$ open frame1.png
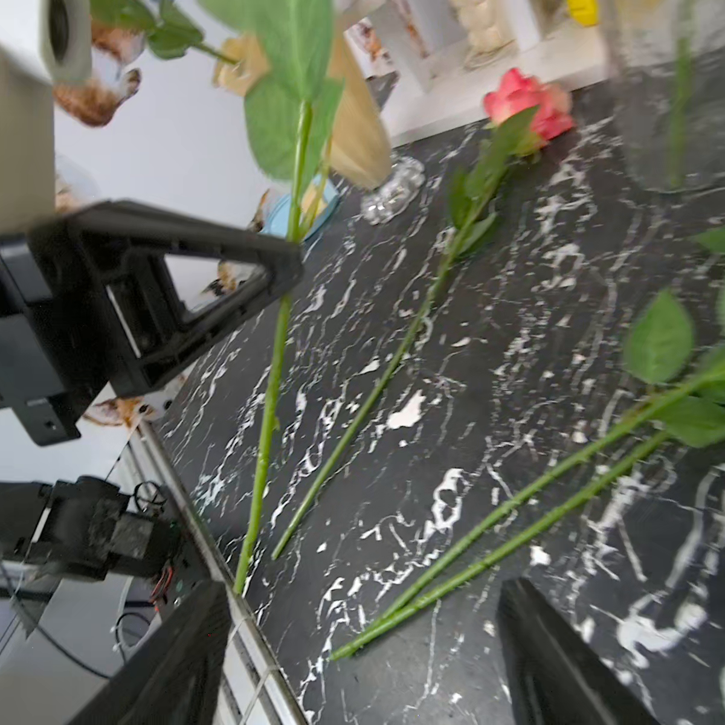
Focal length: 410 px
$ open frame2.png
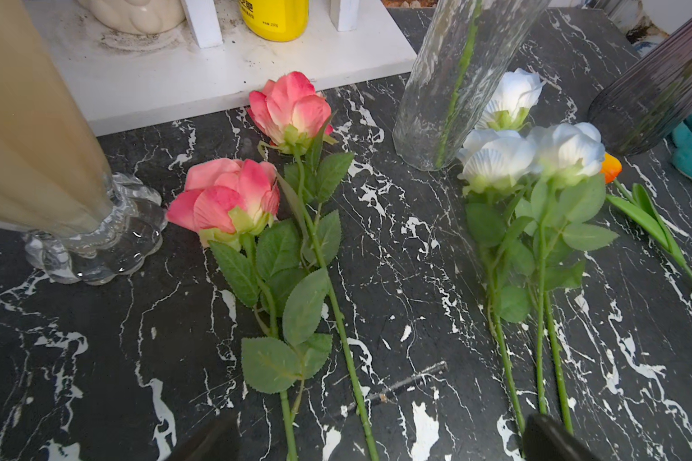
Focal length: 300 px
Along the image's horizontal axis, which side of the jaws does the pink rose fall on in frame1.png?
Right
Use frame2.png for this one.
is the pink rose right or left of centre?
Left
